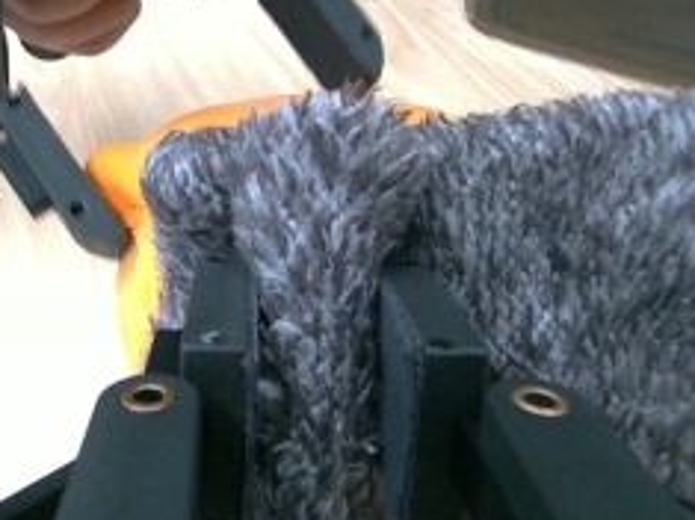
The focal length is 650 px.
proximity winner the point at (403,388) vs the point at (566,205):
the point at (403,388)
camera proximity the point at (193,107) vs the point at (519,267):
the point at (519,267)
the point at (590,234) vs the point at (477,87) nearer:
the point at (590,234)
the point at (459,16) range from camera:
35.9 centimeters
d(the point at (519,267), the point at (590,234)):
1.1 centimeters
the point at (459,16) to the point at (477,87) dist:
6.2 centimeters
